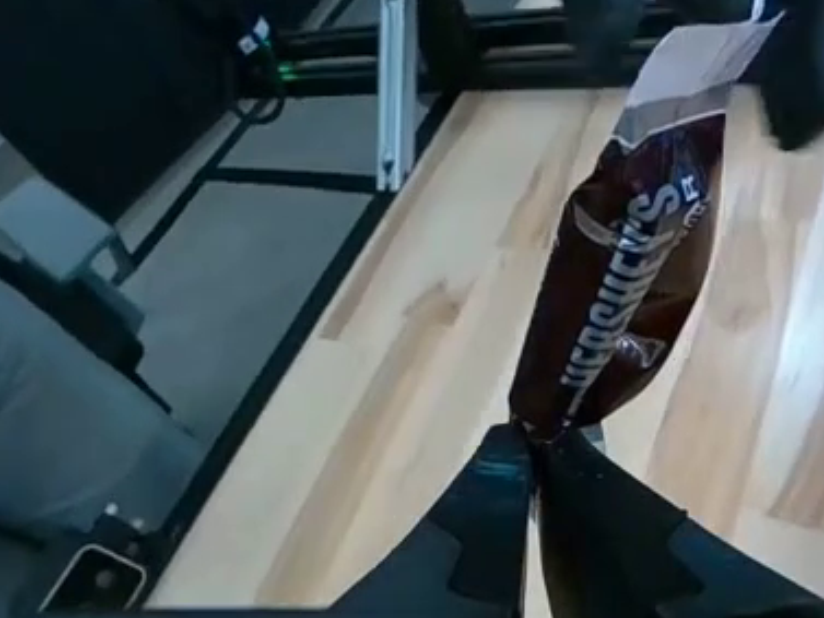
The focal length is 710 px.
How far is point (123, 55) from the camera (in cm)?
212.6
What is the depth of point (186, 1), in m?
0.606
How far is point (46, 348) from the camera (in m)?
0.736
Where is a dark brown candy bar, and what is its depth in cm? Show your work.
Location: (634, 243)
Edge pixels: (580, 427), (697, 26)
Size in the image = sqrt((697 - 580)**2 + (427 - 26)**2) = 418 px
Physical size ~ 5.5 cm
Depth = focal length * physical size / size in the image = 710 * 5.5 / 418 = 9.3 cm
